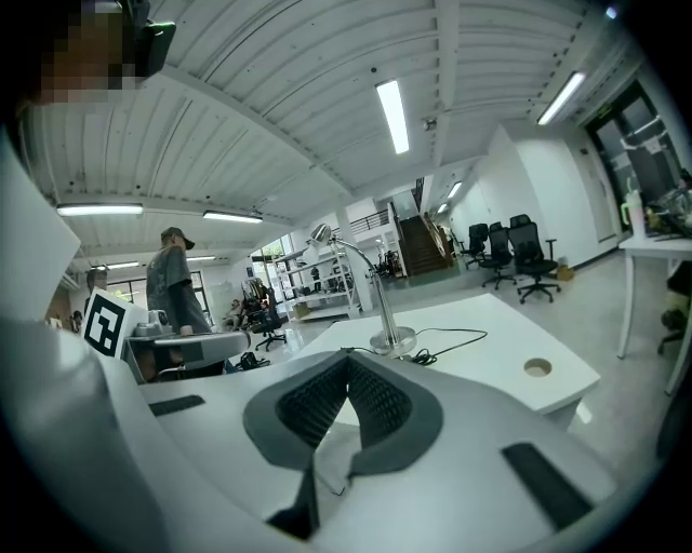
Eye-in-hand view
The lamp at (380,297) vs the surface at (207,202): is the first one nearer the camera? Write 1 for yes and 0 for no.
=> 1
